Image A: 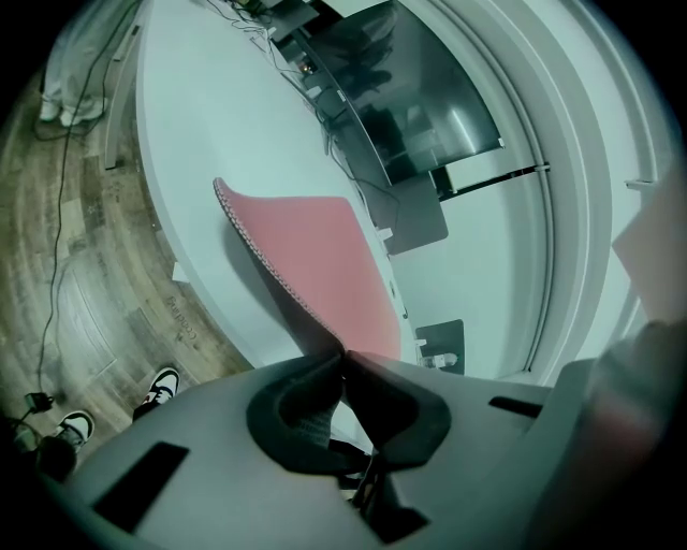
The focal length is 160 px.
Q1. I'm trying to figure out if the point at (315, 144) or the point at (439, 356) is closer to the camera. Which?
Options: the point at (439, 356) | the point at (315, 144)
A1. the point at (315, 144)

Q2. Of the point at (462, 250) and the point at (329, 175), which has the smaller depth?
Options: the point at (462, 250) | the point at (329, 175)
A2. the point at (329, 175)

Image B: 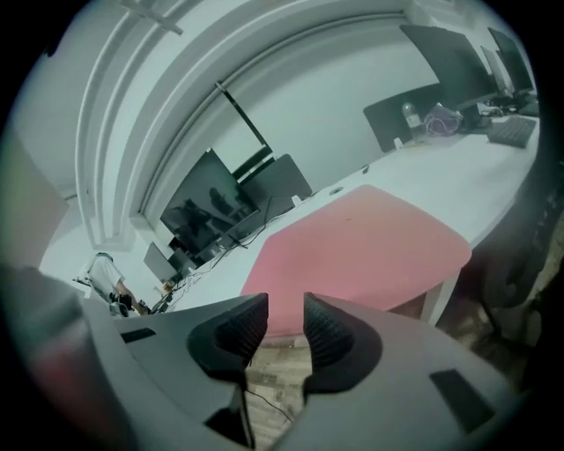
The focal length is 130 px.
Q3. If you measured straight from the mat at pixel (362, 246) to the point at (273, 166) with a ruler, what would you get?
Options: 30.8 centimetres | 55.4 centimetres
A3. 55.4 centimetres

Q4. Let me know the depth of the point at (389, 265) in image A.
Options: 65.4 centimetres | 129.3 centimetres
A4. 65.4 centimetres

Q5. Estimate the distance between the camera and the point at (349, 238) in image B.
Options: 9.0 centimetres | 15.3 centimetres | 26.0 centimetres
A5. 26.0 centimetres

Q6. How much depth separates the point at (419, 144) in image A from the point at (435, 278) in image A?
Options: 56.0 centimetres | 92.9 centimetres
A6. 56.0 centimetres

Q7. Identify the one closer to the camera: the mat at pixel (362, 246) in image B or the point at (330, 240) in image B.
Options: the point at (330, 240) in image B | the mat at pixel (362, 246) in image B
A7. the mat at pixel (362, 246) in image B

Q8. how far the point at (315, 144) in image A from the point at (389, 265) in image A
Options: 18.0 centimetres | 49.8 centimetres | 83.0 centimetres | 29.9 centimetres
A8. 49.8 centimetres

